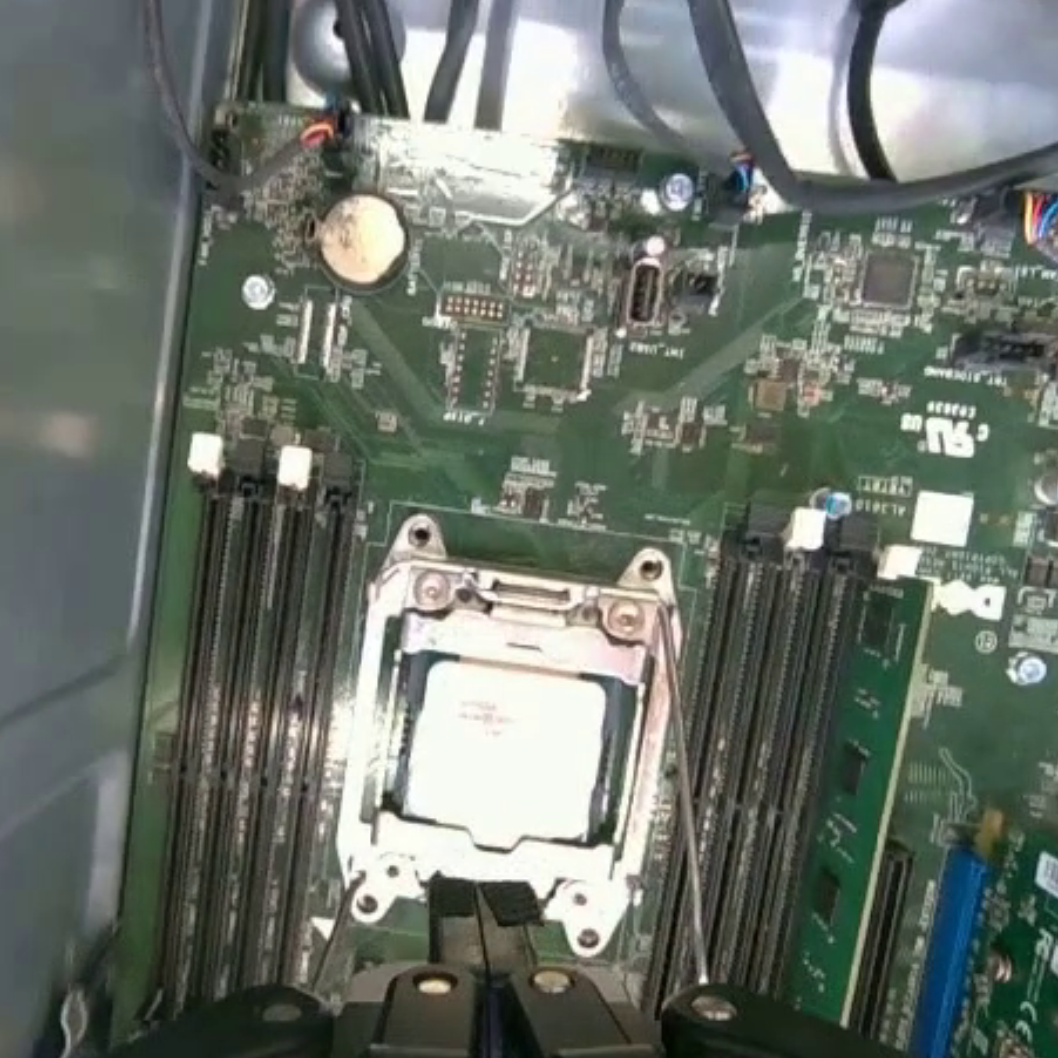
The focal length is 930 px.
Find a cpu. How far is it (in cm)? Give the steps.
Location: (498, 751)
Edges: (409, 745), (599, 771)
Apparent size = sqrt((599 - 409)^2 + (771 - 745)^2) = 192 px
Actual size ≈ 4.6 cm
Distance from the camera = focal length * actual size / apparent size = 930 * 4.6 / 192 = 22.3 cm
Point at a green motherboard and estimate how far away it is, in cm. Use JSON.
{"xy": [615, 385], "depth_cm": 22.2}
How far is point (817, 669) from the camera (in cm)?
22.1
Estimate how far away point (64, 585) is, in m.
0.183
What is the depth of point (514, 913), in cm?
14.1
